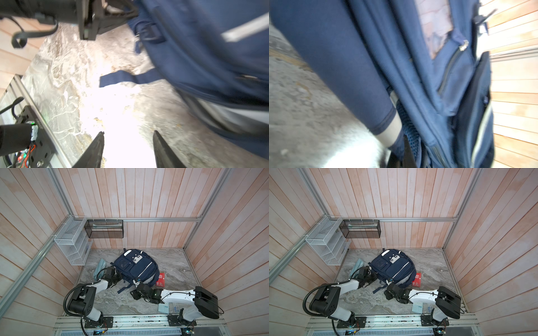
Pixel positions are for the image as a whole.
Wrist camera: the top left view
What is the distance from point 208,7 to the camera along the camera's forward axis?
0.100 meters

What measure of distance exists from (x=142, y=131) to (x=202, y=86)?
0.110m

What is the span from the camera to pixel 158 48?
0.147 m

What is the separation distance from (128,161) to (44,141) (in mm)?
217

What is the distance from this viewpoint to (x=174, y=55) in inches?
5.28

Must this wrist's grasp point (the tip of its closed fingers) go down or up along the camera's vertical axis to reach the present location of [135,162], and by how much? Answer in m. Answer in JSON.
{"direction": "down", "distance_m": 0.072}

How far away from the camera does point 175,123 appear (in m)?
0.146

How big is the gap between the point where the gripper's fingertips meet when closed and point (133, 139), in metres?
0.082

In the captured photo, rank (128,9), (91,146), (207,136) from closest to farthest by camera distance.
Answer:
(91,146) → (207,136) → (128,9)

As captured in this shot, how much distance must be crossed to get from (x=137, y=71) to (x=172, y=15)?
101 mm

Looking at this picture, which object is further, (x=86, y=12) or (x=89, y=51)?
(x=89, y=51)

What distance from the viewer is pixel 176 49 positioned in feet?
0.425

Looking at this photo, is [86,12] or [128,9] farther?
[128,9]

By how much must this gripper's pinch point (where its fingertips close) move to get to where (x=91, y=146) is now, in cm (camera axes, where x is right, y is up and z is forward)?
(-2.7, 0.4, -2.2)

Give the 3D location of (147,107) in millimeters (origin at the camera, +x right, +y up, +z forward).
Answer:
(35, -43, 168)

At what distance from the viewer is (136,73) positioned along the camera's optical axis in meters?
0.193

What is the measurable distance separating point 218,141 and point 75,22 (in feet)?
0.802

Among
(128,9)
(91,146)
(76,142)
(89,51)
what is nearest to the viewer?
(91,146)

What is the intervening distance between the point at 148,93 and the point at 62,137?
8.88 inches

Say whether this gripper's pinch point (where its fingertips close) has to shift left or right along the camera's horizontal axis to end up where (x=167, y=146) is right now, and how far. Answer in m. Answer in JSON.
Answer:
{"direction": "right", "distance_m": 0.031}

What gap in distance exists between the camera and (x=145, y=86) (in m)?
0.179

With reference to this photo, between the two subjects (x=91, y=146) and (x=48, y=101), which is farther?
(x=48, y=101)

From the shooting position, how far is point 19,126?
0.224 meters

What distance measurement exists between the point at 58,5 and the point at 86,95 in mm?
166

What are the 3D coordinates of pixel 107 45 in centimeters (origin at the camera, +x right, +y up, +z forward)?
(-5.4, 8.8, 24.4)

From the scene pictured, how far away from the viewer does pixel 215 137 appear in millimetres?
125

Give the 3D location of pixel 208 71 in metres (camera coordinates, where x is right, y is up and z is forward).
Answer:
(0.092, 0.011, 0.108)
